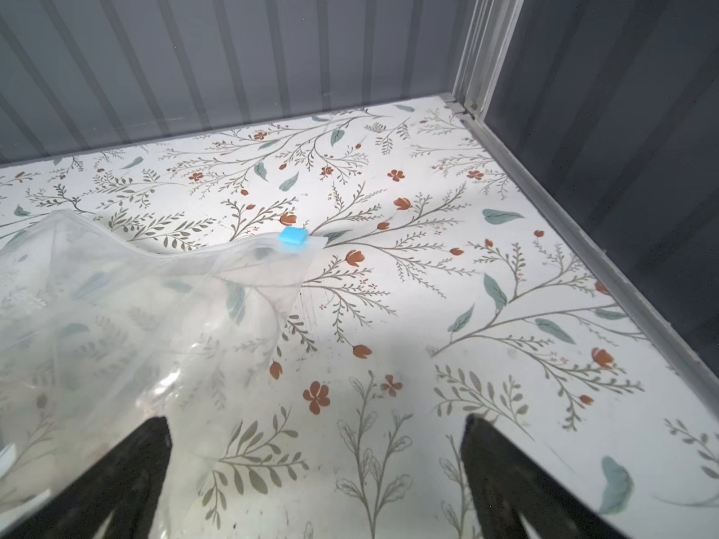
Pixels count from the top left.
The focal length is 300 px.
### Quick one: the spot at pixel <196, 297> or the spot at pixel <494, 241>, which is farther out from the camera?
The farther one is the spot at pixel <494, 241>.

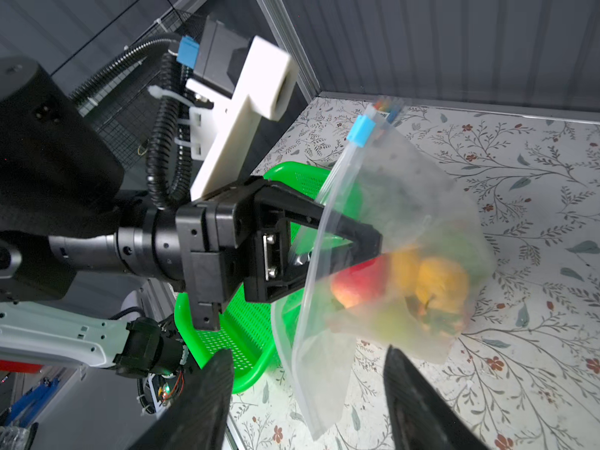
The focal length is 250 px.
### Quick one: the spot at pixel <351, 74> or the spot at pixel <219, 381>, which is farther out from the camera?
The farther one is the spot at pixel <351, 74>.

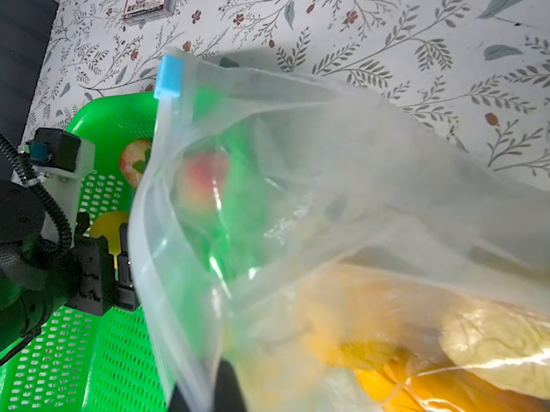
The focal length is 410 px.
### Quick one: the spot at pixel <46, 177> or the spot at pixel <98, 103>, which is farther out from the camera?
The farther one is the spot at pixel <98, 103>.

